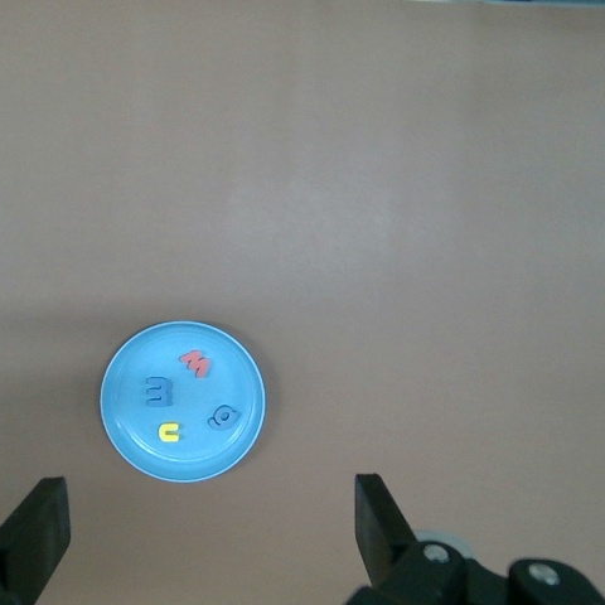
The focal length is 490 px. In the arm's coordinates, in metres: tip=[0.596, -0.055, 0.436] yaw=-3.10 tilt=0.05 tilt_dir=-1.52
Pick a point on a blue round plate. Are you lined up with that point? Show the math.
Blue round plate: pixel (182, 385)
Where the gripper would land: (233, 328)
Error right in the image ≈ -0.064 m
Error up in the image ≈ -0.069 m
Image right, in the arm's axes = (cos(yaw), sin(yaw)) = (cos(-3.10), sin(-3.10)) = (-0.999, -0.042)
Image up, in the arm's axes = (-sin(yaw), cos(yaw)) = (0.042, -0.999)
Move = error right × image right + error up × image up = -0.064 × (-0.999, -0.042) + (-0.069) × (0.042, -0.999) = (0.061, 0.072) m
New position = tip + move = (0.596, -0.055) + (0.061, 0.072) = (0.657, 0.017) m
Length of the move = √(0.061² + 0.072²) = 0.094 m
Lined up (within 0.02 m)? 0.094 ≥ 0.02, so no
